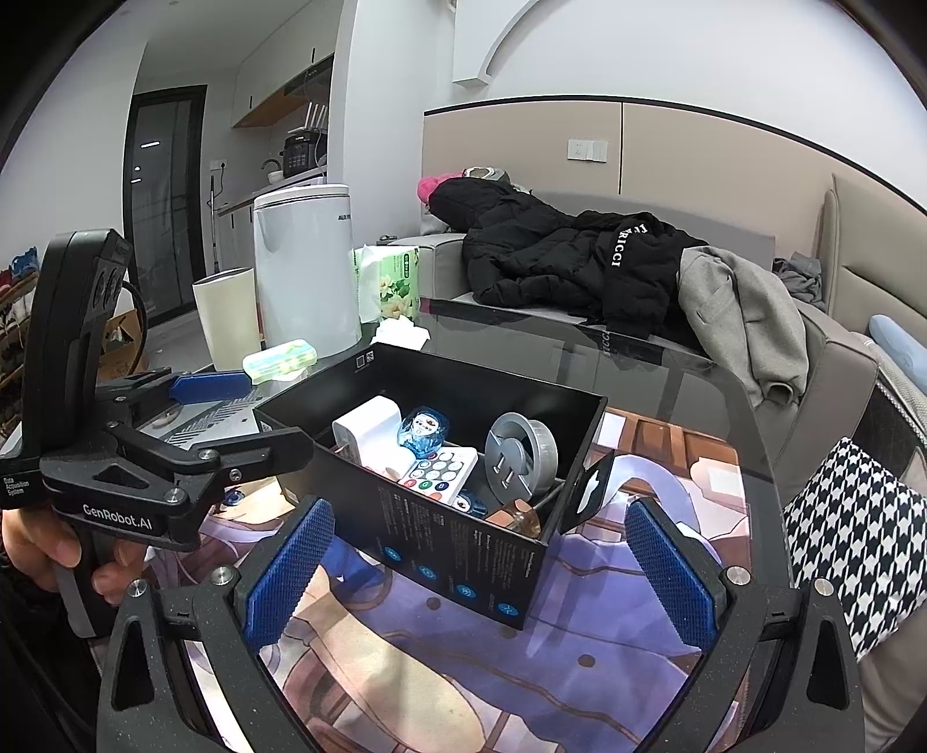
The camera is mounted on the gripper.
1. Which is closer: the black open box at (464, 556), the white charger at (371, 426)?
the black open box
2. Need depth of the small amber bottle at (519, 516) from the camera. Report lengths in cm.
18.3 cm
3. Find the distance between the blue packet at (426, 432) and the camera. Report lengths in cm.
23.1 cm
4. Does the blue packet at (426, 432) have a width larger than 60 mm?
no
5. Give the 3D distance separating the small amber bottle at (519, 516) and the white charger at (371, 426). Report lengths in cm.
11.2 cm
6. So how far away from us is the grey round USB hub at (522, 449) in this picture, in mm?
209 mm
